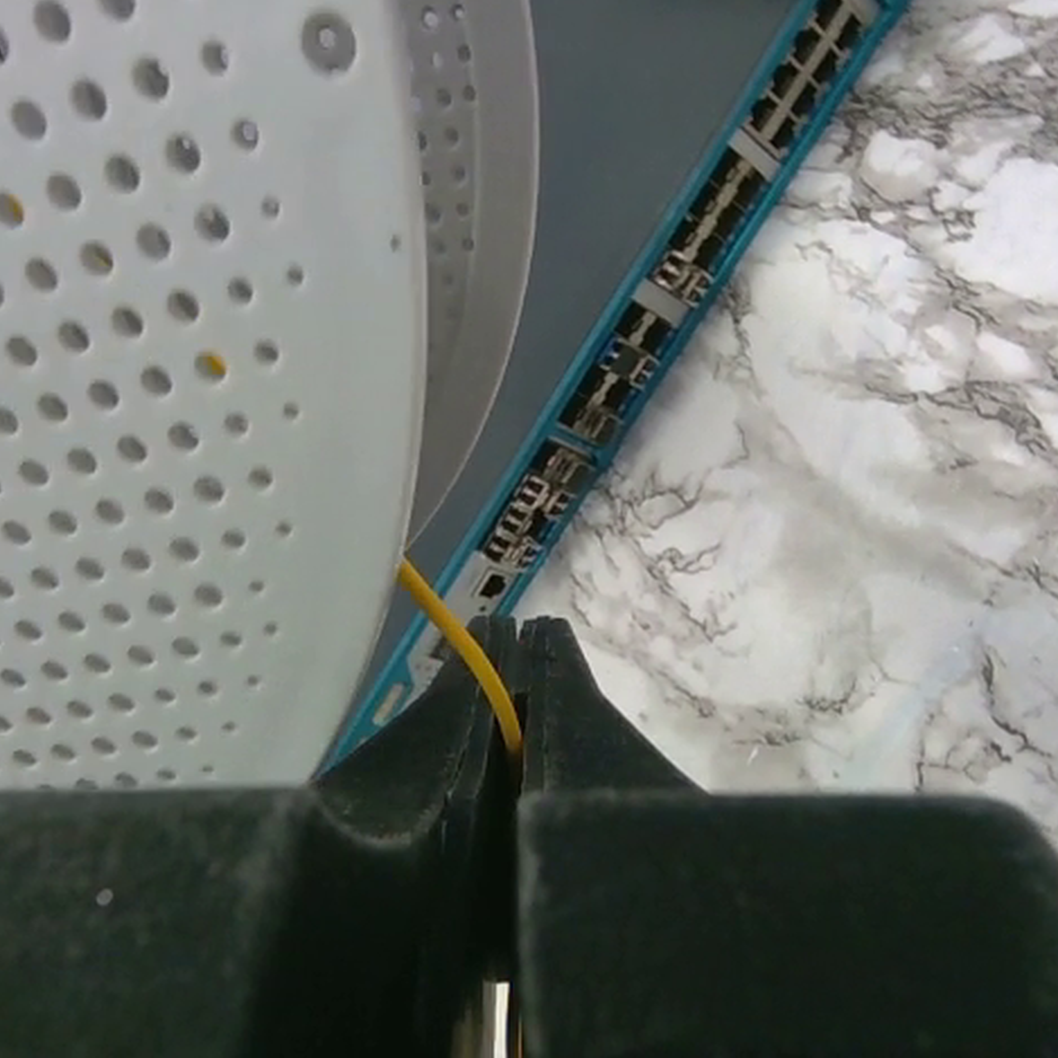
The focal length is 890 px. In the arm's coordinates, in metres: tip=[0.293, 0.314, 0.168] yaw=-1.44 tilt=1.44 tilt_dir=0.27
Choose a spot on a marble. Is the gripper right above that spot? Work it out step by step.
Marble: pixel (932, 529)
Going straight down, the gripper lands at: (951, 779)
Error right in the picture ≈ 0.012 m (measured in the arm's xy plane; from this camera angle, the point appears left of the landing spot)
Error up in the picture ≈ 0.073 m
Picture right, in the arm's axes = (cos(yaw), sin(yaw)) = (cos(-1.44), sin(-1.44)) = (0.130, -0.991)
Picture up, in the arm's axes = (-sin(yaw), cos(yaw)) = (0.991, 0.130)
Move = error right × picture right + error up × picture up = 0.012 × (0.130, -0.991) + 0.073 × (0.991, 0.130) = (0.074, -0.002) m
New position = tip + move = (0.293, 0.314) + (0.074, -0.002) = (0.367, 0.312) m
Distance to move = √(0.074² + (-0.002)²) = 0.074 m
Lined up (within 0.02 m)? 0.074 ≥ 0.02, so no
